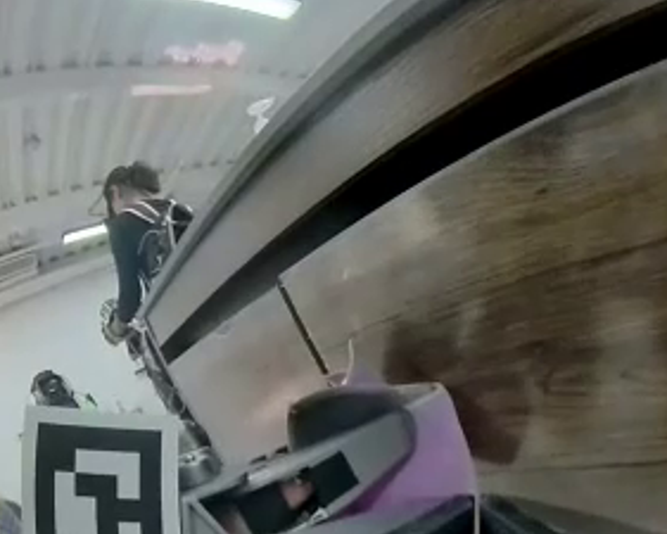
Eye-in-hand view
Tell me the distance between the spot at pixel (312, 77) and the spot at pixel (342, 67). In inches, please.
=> 0.9in.
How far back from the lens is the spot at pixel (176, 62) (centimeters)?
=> 296.2cm.
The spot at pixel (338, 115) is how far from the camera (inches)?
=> 8.8in.
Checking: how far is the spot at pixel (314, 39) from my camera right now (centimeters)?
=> 329.8cm.
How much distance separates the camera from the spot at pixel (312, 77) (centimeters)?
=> 22.1cm.
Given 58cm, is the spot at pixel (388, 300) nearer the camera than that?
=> Yes.
